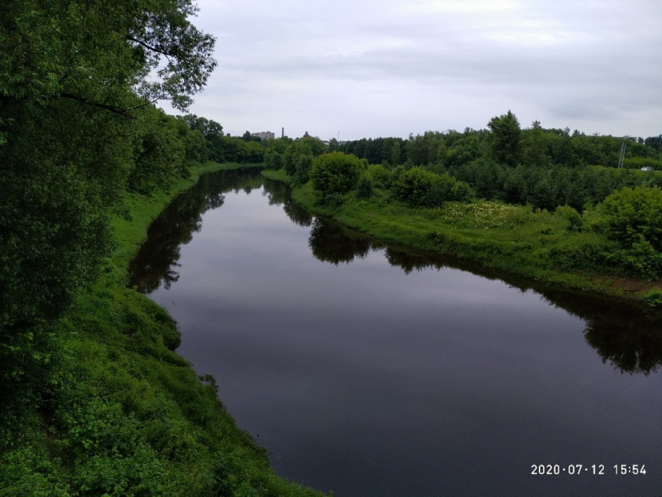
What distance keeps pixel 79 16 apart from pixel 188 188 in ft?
213

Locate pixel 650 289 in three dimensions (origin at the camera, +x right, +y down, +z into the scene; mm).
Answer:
(17807, 2286, 24047)

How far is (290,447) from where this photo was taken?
1189 cm

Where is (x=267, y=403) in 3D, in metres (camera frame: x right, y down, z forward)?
(-2.02, 4.96, 13.77)

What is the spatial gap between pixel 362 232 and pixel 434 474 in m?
31.6

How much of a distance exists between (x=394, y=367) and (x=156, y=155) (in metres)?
12.2

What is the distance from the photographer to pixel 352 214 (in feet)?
152

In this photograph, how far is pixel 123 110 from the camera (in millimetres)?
9742

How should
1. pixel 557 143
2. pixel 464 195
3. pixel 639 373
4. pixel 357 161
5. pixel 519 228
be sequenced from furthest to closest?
pixel 557 143 → pixel 357 161 → pixel 464 195 → pixel 519 228 → pixel 639 373

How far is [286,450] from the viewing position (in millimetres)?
11797

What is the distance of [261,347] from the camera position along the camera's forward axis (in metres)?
17.3

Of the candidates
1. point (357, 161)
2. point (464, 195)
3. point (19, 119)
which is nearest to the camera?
point (19, 119)

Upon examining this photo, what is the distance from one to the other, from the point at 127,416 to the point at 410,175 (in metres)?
38.4

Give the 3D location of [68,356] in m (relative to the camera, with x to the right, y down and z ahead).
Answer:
(-6.15, 2.53, 10.08)

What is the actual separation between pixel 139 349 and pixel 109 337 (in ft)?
3.41

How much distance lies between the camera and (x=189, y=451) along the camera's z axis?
9.54 metres

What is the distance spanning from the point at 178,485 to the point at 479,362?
1237 cm

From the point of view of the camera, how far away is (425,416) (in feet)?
43.9

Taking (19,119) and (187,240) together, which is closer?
(19,119)

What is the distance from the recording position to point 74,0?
8.15m

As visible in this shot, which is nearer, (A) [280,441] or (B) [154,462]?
(B) [154,462]

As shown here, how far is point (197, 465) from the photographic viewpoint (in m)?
9.10

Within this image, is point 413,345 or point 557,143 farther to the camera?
point 557,143
